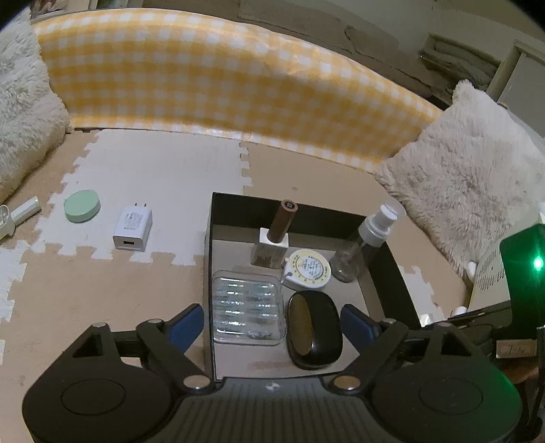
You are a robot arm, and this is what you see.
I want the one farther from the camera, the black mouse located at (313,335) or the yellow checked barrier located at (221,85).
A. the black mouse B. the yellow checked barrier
B
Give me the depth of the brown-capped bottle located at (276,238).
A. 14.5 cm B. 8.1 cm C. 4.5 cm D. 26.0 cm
D
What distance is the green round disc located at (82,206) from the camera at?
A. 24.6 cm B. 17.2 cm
A
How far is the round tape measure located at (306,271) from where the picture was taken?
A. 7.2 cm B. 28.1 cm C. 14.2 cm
B
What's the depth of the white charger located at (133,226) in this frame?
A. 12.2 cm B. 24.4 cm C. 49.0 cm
B
